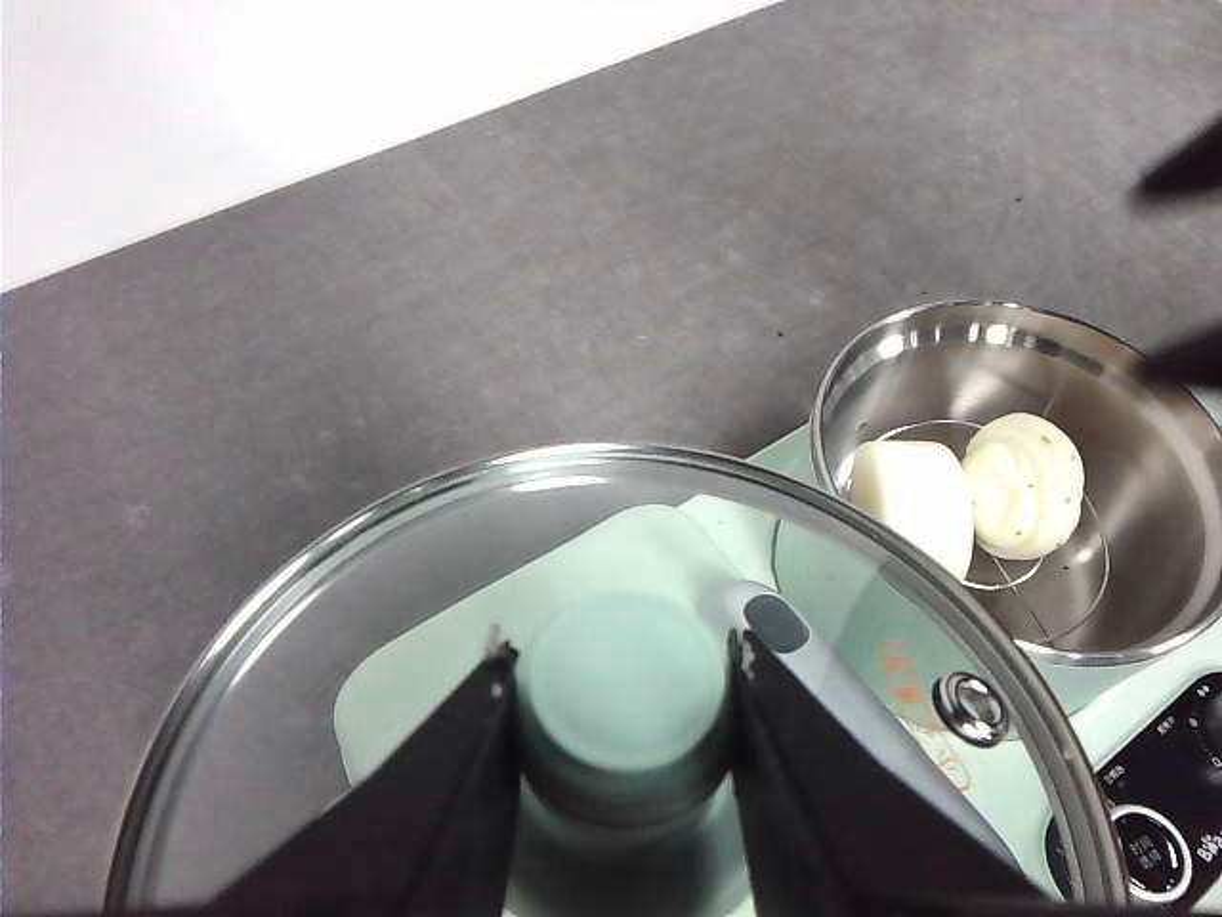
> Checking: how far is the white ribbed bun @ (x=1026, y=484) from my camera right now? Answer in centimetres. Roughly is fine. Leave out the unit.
34
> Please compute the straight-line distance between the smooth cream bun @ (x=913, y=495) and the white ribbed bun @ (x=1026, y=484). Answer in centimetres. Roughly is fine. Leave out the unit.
5
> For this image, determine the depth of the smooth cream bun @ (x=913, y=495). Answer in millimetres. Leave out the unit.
338
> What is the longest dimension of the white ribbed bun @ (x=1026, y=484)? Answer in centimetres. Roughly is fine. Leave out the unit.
6
